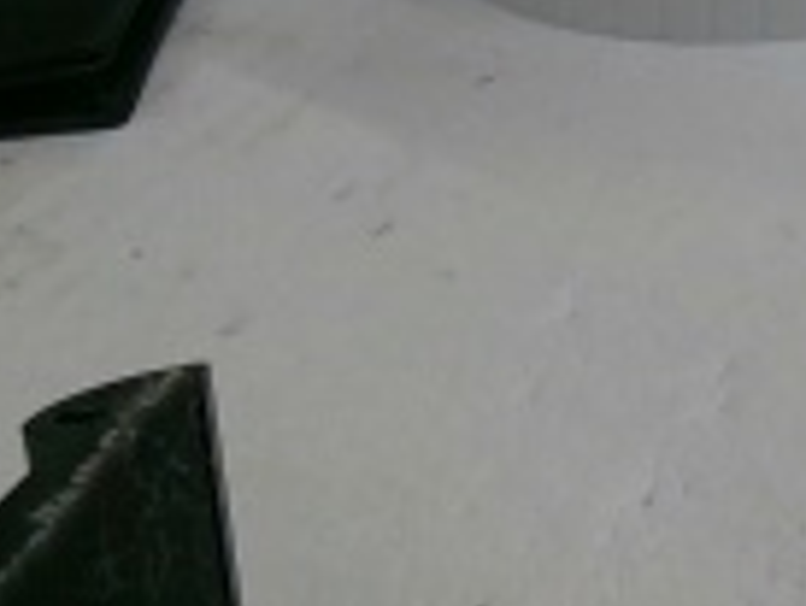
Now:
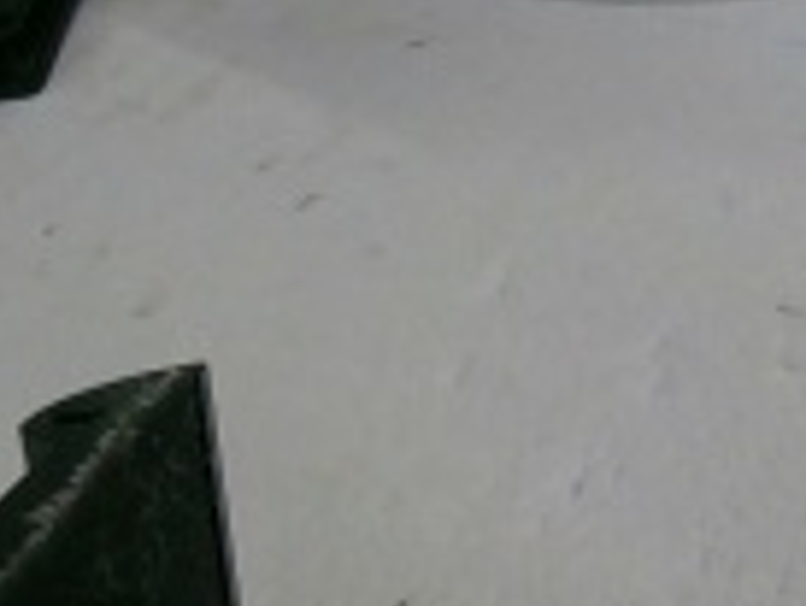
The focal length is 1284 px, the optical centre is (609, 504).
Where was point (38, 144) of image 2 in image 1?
[125, 172]
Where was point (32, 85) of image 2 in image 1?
[119, 116]
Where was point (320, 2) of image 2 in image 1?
[393, 41]
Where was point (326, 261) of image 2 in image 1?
[403, 285]
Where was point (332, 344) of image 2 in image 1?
[410, 363]
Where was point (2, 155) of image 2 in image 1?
[91, 183]
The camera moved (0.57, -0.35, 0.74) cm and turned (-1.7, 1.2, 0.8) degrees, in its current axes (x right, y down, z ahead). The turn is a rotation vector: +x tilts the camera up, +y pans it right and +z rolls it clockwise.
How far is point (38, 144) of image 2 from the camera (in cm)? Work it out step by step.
In image 1: (125, 172)
Lens distortion: small
With the camera's turn undone = (125, 172) rotated by (1.7, -1.2, -0.8) degrees = (85, 135)
Parallax in x = 85 − 38 = 47 px
Pixels from centre = 85 − 609 = -524 px
Depth = (focal length × move right − pixels from centre × move ahead) ÷ parallax = (1284 × 0.57 − (-524) × 0.74) ÷ 47 = (731.88 − (-387.76)) ÷ 47 = 1119.64 ÷ 47 = 23.8 cm
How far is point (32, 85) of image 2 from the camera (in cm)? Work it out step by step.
In image 1: (119, 116)
Lens distortion: small
With the camera's turn undone = (119, 116) rotated by (1.7, -1.2, -0.8) degrees = (77, 78)
Parallax in x = 77 − 32 = 45 px
Pixels from centre = 77 − 609 = -532 px
Depth = (focal length × move right − pixels from centre × move ahead) ÷ parallax = (1284 × 0.57 − (-532) × 0.74) ÷ 45 = (731.88 − (-393.68)) ÷ 45 = 1125.56 ÷ 45 = 25.0 cm
